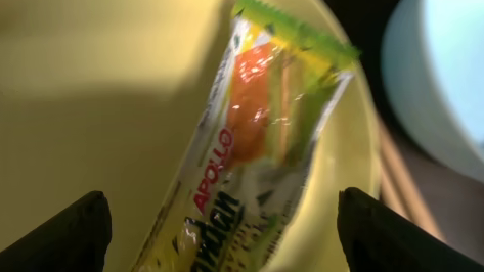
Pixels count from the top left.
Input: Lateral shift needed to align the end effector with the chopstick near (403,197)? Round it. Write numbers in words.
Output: three inches right
